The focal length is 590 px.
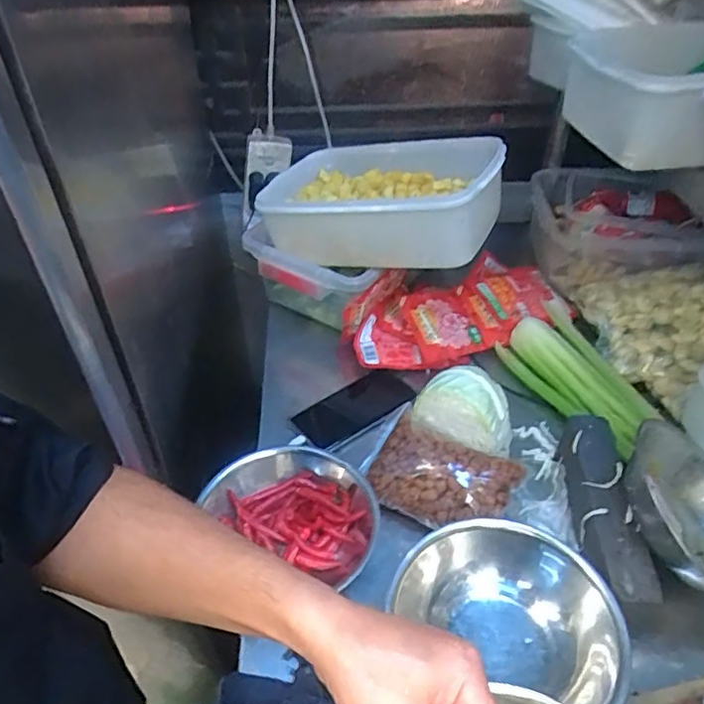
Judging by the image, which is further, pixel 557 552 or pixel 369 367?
pixel 369 367

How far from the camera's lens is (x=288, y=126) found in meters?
1.143

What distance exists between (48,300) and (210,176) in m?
0.766

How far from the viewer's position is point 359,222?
0.800m

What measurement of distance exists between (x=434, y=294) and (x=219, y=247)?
1.573 ft

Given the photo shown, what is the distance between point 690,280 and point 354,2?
718 millimetres

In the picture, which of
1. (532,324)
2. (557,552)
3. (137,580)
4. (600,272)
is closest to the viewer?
(137,580)

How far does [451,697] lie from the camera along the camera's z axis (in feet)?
0.949

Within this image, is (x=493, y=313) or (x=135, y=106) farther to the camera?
(x=135, y=106)

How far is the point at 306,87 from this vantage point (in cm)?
105.0

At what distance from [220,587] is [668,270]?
83.4 cm

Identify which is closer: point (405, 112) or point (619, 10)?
point (619, 10)

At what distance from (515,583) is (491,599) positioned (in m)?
0.028

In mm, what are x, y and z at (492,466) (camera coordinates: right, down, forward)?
(151, 122, 623)

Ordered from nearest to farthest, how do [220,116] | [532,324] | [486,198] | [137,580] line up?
[137,580] < [486,198] < [532,324] < [220,116]

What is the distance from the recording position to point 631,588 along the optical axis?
52.8 cm

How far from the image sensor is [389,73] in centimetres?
110.8

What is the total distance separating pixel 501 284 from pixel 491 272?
33 mm

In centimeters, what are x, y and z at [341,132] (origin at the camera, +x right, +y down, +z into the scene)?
(-2.2, -43.9, 119.2)

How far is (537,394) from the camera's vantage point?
800 mm

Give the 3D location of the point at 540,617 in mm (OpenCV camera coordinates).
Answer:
(165, 233, 506)

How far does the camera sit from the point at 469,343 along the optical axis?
86.3 centimetres

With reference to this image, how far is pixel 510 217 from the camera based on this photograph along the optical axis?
1.213 meters
